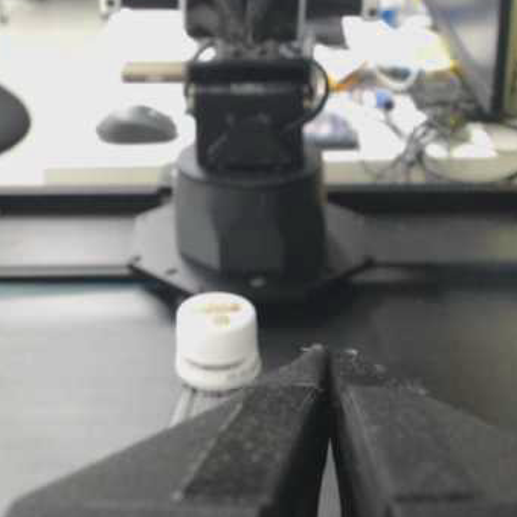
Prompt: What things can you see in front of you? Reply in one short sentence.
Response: I can see a small capped object, a black robot arm base, a computer mouse, some cables, part of a monitor and my own dark gripper fingers.

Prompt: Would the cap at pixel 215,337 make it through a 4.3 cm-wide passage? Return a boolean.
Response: true

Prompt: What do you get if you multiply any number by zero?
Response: Always zero

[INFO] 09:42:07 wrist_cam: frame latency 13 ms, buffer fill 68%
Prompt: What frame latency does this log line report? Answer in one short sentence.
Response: The log line reports a frame latency of 13 ms.

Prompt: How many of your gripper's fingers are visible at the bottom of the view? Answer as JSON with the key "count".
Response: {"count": 2}

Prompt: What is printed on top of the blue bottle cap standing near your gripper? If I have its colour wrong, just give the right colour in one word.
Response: White

